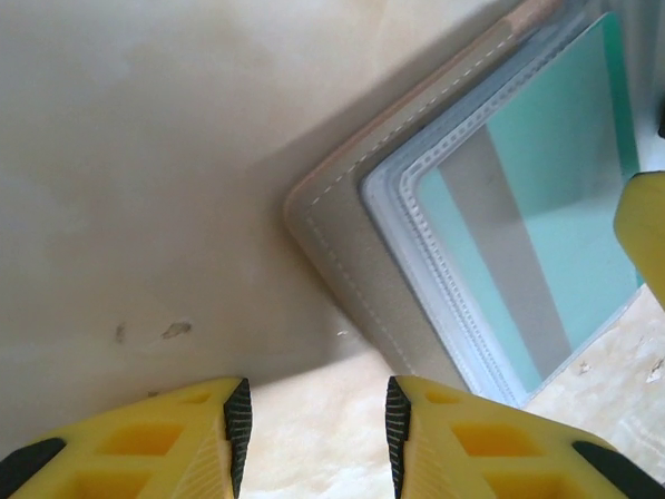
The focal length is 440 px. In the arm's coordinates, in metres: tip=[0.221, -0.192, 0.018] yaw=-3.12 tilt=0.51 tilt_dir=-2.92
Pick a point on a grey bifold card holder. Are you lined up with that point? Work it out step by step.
Grey bifold card holder: at (453, 225)
Spot straight below the gripper: (304, 378)
Error right in the image: about 0.031 m
Error up in the image: about 0.034 m
Image right, in the arm's axes = (cos(yaw), sin(yaw)) = (cos(-3.12), sin(-3.12)) = (-1.000, -0.022)
Image up, in the arm's axes = (-sin(yaw), cos(yaw)) = (0.022, -1.000)
Move = error right * image right + error up * image up = 0.031 * (-1.000, -0.022) + 0.034 * (0.022, -1.000) = (-0.030, -0.035) m
Goal = tip + move = (0.221, -0.192) + (-0.030, -0.035) = (0.191, -0.227) m
Length of the move = sqrt((-0.030)^2 + (-0.035)^2) = 0.046 m
Lined up (within 0.02 m)? 0.046 >= 0.02, so no
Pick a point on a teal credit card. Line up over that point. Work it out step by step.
Teal credit card: at (506, 209)
Spot straight below the gripper: (304, 378)
Error right in the image: about 0.046 m
Error up in the image: about 0.036 m
Image right, in the arm's axes = (cos(yaw), sin(yaw)) = (cos(-3.12), sin(-3.12)) = (-1.000, -0.022)
Image up, in the arm's axes = (-sin(yaw), cos(yaw)) = (0.022, -1.000)
Move = error right * image right + error up * image up = 0.046 * (-1.000, -0.022) + 0.036 * (0.022, -1.000) = (-0.045, -0.037) m
Goal = tip + move = (0.221, -0.192) + (-0.045, -0.037) = (0.176, -0.229) m
Length of the move = sqrt((-0.045)^2 + (-0.037)^2) = 0.058 m
Lined up before the move (within 0.02 m)? 0.058 >= 0.02, so no
